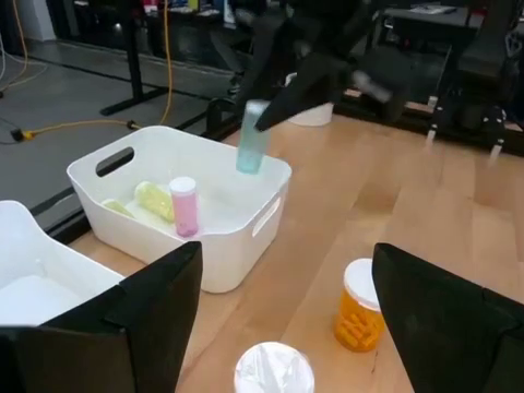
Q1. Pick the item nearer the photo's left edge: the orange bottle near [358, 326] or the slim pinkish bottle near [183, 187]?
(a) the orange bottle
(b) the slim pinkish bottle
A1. b

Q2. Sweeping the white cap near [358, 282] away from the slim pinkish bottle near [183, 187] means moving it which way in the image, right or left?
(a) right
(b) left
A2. a

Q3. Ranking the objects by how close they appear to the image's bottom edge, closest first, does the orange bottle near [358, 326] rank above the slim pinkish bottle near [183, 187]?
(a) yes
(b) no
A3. a

